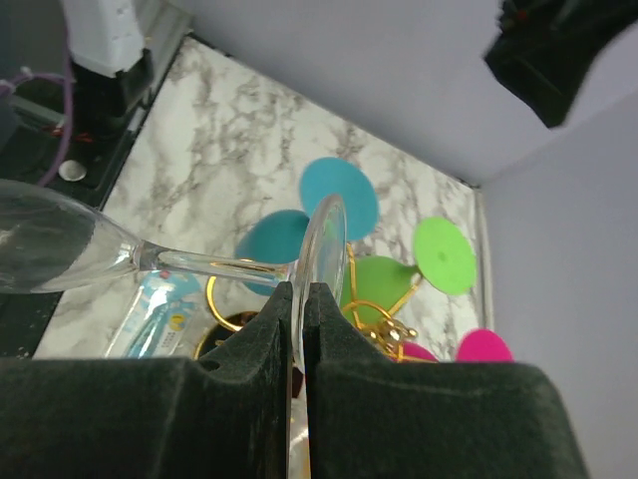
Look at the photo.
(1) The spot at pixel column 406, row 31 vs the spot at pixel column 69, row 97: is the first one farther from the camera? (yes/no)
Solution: Yes
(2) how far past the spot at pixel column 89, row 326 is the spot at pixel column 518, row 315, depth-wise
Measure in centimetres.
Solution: Estimated 30.6 centimetres.
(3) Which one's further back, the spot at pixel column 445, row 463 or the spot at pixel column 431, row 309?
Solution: The spot at pixel column 431, row 309, by depth.
